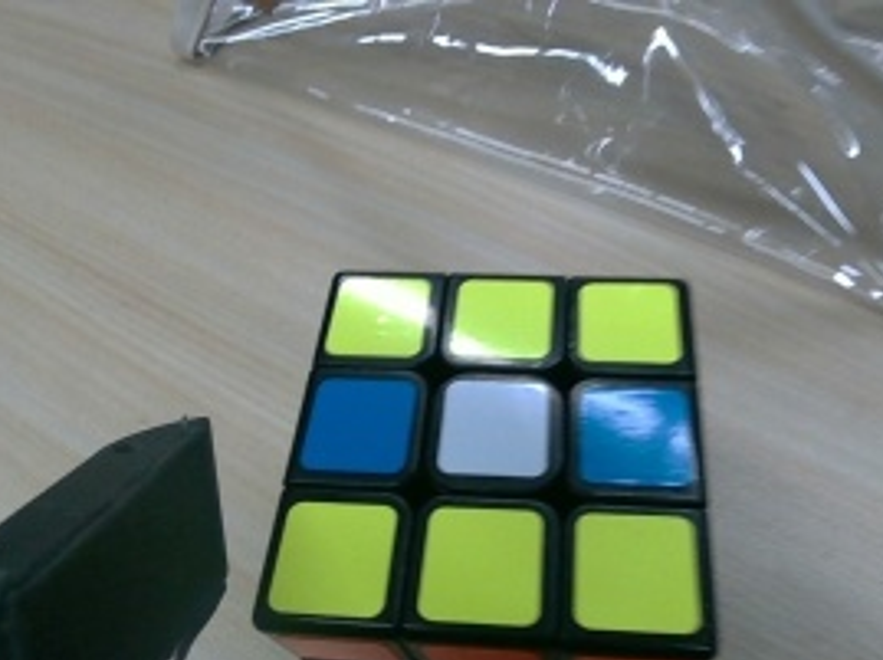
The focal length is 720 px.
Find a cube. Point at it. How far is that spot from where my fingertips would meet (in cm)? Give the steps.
Where the fingertips would meet: pixel (550, 435), depth: about 11.2 cm
Cube: pixel (487, 579), depth: about 8.6 cm
Forward = object depth - fingertip depth = 8.6 - 11.2 = -2.6 cm
Right of the fingertips: about -1.0 cm
Down from the fingertips: about 1.6 cm
Distance = sqrt(forward^2 + right^2 + down^2) = sqrt((-2.6)^2 + (-1.0)^2 + 1.6^2) = 3.2 cm
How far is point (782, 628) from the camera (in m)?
0.135
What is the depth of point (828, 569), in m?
0.140
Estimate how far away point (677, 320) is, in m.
0.103
